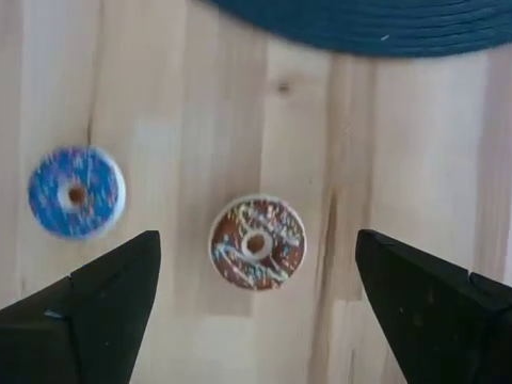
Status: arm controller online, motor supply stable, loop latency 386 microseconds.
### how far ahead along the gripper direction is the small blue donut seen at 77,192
About 0.066 meters.

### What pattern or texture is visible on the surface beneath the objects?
The surface has a pale wood grain with visible planks and a knot.

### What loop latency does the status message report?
The status message reports a loop latency of 386 microseconds.

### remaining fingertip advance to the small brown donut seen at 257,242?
About 0.060 meters.

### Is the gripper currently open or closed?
The gripper is open.

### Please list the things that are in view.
Two toy donuts, a dark blue round object, a wooden surface and black gripper fingers

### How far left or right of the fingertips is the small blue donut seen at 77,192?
Left: 0.089 meters.

